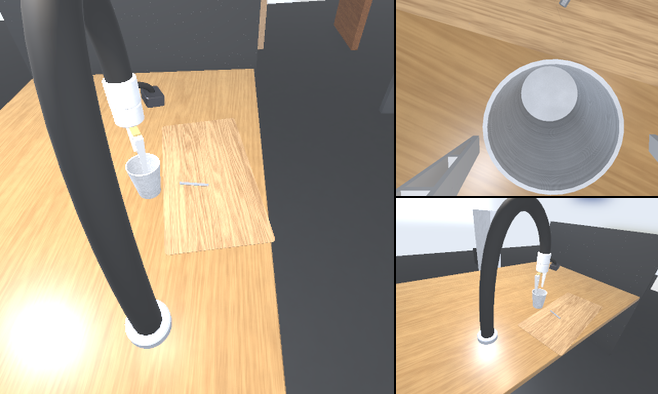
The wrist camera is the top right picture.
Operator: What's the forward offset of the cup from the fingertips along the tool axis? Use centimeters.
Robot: 9.9 cm
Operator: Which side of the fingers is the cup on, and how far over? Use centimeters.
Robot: 0.3 cm to the left
